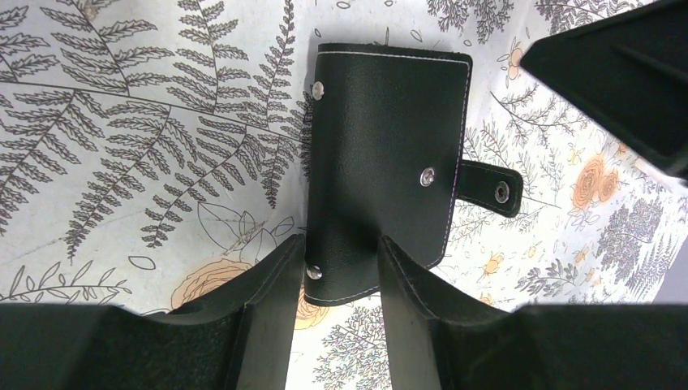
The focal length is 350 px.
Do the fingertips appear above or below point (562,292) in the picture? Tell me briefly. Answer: The fingertips appear above point (562,292) in the picture.
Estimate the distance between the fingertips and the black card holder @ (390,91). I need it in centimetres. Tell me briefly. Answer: 6.5 cm, roughly.
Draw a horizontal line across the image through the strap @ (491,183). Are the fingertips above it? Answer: No.
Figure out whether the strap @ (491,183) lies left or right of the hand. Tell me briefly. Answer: Right!
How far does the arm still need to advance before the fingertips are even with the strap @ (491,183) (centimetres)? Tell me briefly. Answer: Estimated 3.1 cm.
